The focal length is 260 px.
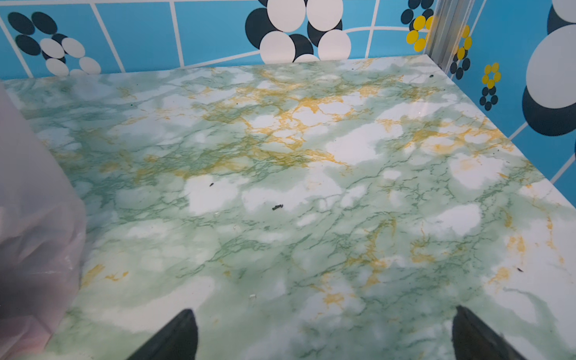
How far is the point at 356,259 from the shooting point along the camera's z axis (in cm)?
18.2

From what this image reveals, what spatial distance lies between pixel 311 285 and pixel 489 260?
0.128 metres

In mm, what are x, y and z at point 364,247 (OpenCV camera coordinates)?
(57, 46, 187)

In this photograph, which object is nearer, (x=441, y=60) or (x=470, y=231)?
(x=470, y=231)

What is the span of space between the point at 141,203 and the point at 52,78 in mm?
267

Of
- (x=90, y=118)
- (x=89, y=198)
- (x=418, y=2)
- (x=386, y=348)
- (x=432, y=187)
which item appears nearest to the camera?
(x=386, y=348)

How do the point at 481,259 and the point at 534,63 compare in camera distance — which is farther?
the point at 534,63

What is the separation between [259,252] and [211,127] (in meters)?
0.155

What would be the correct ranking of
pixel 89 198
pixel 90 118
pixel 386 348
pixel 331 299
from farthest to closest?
pixel 90 118 > pixel 89 198 > pixel 331 299 > pixel 386 348

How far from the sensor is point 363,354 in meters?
0.146

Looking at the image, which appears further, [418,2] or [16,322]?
[418,2]

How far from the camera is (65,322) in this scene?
0.178m

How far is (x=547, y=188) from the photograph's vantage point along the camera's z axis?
0.202 m

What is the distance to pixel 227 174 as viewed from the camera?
24.5 centimetres

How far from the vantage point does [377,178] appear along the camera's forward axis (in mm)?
227

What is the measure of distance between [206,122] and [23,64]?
0.307 m

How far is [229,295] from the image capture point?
0.176 m

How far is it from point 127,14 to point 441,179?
1.414 ft

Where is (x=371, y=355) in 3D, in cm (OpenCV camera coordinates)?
(4.8, 9.4, 14.5)

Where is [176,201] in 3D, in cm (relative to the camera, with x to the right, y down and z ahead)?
(-9.0, 1.7, 22.9)

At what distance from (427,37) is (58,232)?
1.630 feet

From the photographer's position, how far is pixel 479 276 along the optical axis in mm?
164

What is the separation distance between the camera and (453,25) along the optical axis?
1.192 feet
